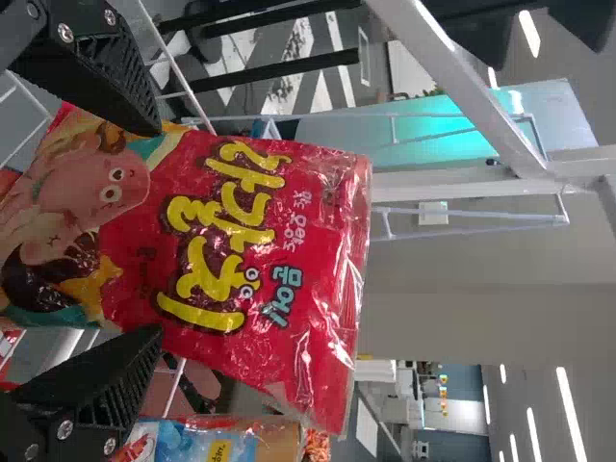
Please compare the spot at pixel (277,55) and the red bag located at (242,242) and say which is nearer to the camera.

the red bag located at (242,242)

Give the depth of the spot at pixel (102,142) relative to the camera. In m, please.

0.208 m

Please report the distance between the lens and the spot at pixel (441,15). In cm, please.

141.5 cm

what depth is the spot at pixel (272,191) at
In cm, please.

20.4 cm

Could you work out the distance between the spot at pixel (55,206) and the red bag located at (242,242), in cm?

9.8 cm

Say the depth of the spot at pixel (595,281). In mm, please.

1250 mm

